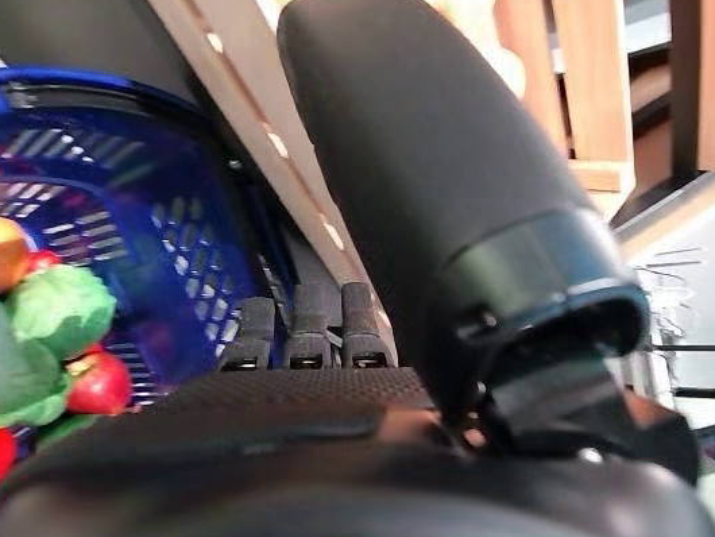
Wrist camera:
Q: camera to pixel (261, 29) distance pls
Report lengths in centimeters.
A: Approx. 21.1 centimeters
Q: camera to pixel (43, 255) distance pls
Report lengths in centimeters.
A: Approx. 43.6 centimeters
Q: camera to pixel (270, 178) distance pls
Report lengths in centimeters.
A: Approx. 32.5 centimeters
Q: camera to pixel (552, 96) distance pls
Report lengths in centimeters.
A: Approx. 49.4 centimeters
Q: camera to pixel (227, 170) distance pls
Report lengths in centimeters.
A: Approx. 35.0 centimeters
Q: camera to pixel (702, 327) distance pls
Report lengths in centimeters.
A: Approx. 185.9 centimeters
